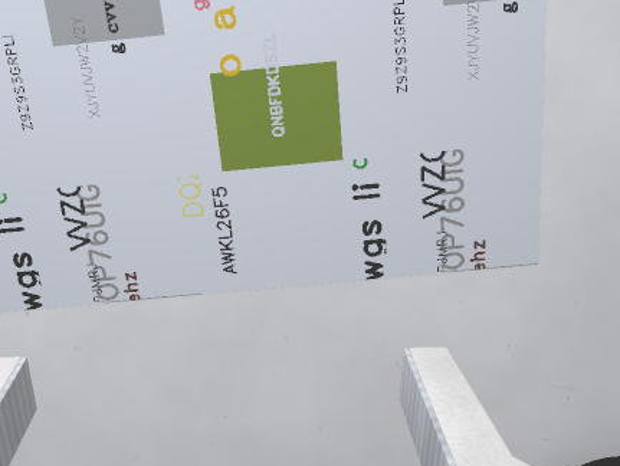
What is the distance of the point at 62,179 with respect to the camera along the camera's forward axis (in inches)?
11.97

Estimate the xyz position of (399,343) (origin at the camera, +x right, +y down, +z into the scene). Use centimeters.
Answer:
(4.9, 6.1, 34.3)

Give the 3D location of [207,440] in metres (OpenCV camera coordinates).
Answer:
(-0.060, 0.122, 0.358)

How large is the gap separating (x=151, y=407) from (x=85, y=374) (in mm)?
42

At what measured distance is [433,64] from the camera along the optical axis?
11.63 inches

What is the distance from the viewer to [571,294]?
339 millimetres

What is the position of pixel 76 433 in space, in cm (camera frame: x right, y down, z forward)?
(-13.7, 11.8, 35.3)

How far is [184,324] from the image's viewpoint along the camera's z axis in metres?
0.33

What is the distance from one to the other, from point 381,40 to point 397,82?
2.1 cm

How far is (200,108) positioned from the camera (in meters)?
0.30

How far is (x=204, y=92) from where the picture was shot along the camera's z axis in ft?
0.96

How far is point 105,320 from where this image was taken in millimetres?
330

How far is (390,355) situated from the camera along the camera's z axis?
0.35 m

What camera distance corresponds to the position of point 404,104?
0.987 feet
